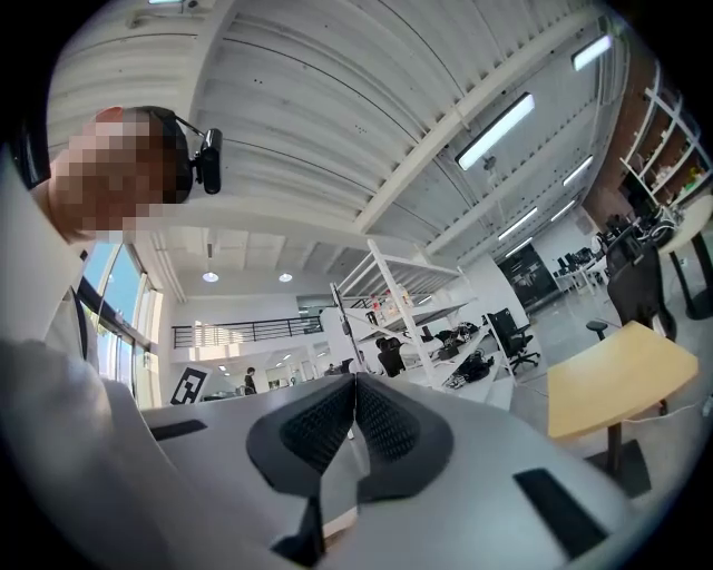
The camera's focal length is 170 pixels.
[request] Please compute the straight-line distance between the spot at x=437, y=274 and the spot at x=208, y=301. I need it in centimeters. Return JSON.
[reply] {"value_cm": 763}
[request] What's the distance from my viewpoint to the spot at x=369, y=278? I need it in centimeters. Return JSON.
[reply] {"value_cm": 140}
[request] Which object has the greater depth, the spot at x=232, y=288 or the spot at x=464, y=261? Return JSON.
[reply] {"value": "spot at x=232, y=288"}
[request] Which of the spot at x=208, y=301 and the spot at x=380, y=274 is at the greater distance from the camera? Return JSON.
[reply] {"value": "spot at x=208, y=301"}
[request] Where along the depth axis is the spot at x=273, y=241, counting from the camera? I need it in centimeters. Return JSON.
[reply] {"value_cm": 536}
